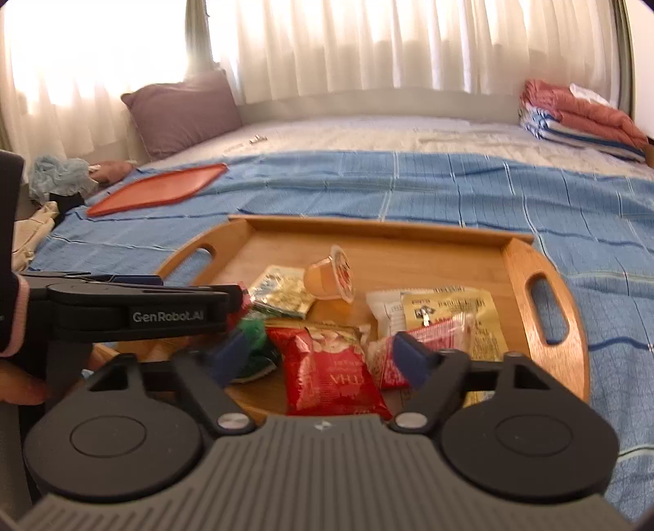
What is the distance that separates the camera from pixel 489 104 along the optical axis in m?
1.177

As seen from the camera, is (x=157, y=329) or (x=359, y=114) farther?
(x=359, y=114)

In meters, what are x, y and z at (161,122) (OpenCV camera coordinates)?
(-0.728, -0.619, 1.129)

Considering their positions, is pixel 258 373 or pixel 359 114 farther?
pixel 359 114

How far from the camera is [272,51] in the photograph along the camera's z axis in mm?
1339

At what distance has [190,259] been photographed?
13.25 inches

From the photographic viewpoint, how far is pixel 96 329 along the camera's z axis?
0.093m

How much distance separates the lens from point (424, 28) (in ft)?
3.485

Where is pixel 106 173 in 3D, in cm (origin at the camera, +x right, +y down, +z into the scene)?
(-80.1, -31.9, 88.2)

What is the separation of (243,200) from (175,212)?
0.139 metres

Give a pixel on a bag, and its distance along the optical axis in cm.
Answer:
[331, 372], 14.4 cm

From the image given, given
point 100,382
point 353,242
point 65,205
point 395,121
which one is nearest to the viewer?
point 100,382

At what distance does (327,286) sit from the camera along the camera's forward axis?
239 millimetres

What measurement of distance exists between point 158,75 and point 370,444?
173.2 centimetres

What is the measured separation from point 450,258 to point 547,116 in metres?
1.070

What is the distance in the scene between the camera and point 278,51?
1.337m

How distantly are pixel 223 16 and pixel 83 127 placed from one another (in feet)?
3.394

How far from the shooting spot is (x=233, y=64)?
56.41 inches
